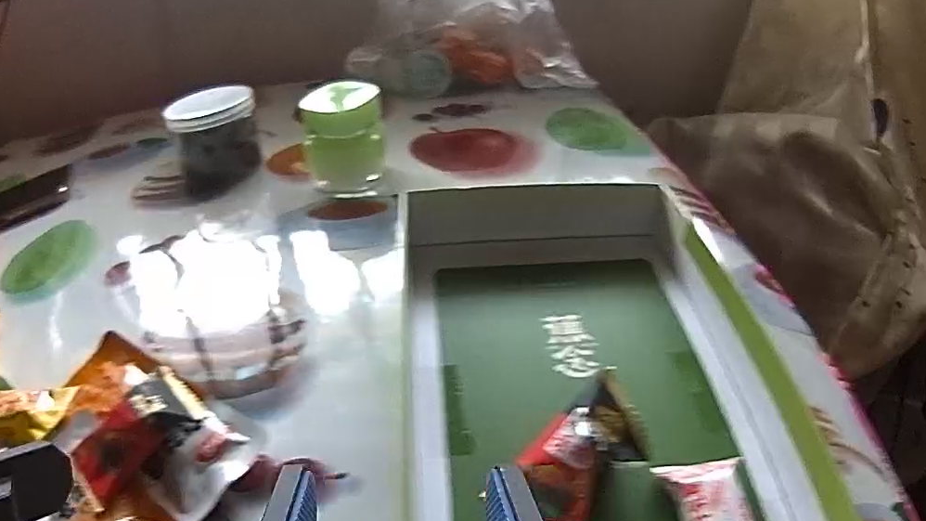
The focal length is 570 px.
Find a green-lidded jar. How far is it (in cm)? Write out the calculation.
Pixel: (342, 142)
Edges: (304, 141), (383, 135)
Size in the image = √((383 − 304)² + (141 − 135)²) = 79 px
Real size ≈ 5.2 cm
Distance = focal length × real size ÷ size in the image = 570 × 5.2 ÷ 79 = 37.5 cm
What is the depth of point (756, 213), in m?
0.510
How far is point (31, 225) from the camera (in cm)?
40.4
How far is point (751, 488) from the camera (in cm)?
18.1
